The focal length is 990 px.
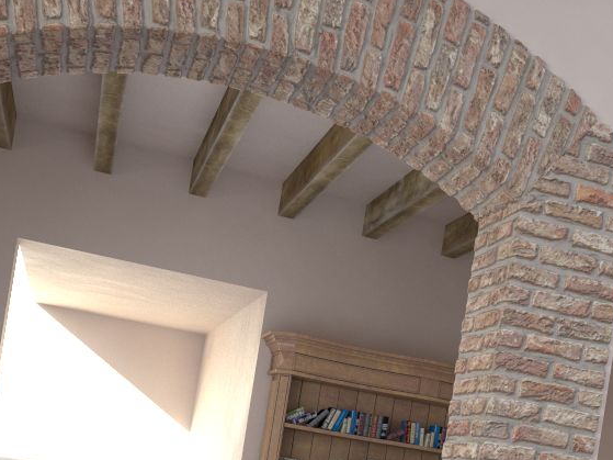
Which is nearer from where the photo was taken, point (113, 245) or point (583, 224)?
point (583, 224)

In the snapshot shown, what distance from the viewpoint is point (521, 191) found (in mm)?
3482

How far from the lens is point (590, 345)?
3445 mm

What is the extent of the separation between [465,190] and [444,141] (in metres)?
0.31

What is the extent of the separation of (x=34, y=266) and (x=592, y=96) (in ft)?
14.1

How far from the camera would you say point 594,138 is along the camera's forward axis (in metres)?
3.59

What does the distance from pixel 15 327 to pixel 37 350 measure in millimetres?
248

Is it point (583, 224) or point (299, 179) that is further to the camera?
point (299, 179)

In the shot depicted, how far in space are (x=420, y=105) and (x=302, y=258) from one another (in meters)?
2.92

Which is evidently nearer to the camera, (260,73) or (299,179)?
(260,73)

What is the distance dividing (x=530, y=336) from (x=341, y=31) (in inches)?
45.6

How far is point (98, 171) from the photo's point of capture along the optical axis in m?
6.12

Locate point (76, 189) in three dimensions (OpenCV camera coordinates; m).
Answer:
(-1.29, -0.20, 6.07)

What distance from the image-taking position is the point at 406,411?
6215mm

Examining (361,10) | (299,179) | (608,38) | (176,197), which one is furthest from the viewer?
(176,197)

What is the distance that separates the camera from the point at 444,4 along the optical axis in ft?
11.6

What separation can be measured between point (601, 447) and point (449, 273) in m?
1.60

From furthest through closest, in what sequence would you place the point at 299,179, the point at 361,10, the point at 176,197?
the point at 176,197 → the point at 299,179 → the point at 361,10

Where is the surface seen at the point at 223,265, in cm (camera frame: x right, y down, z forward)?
(-49, 22, 618)

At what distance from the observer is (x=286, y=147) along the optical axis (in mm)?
5672

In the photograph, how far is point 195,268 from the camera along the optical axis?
6137mm

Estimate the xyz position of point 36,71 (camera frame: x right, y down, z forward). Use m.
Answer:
(-0.85, -0.47, 3.54)

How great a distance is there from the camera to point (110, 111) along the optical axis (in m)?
5.02
